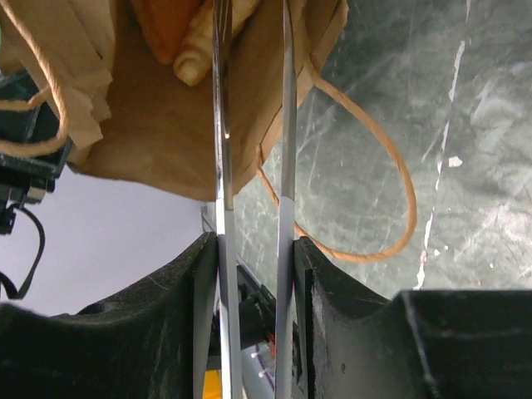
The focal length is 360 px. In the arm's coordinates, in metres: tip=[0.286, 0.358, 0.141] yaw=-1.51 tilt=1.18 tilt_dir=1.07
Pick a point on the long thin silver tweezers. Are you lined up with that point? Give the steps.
Long thin silver tweezers: at (232, 380)
Where the gripper would land if lowered straight down: (467, 196)
Error right in the image ≈ 0.028 m, ignoring height (the point only appears left of the landing spot because of the viewpoint)
Error up in the image ≈ -0.038 m
Image right, in the arm's axes = (cos(yaw), sin(yaw)) = (cos(-1.51), sin(-1.51)) = (0.061, -0.998)
Image up, in the arm's axes = (-sin(yaw), cos(yaw)) = (0.998, 0.061)
Move = error right · image right + error up · image up = 0.028 · (0.061, -0.998) + (-0.038) · (0.998, 0.061) = (-0.036, -0.030) m
New position = tip + move = (0.286, 0.358) + (-0.036, -0.030) = (0.250, 0.328) m
Length of the move = √((-0.036)² + (-0.030)²) = 0.047 m
Lined up (within 0.02 m)? 0.047 ≥ 0.02, so no
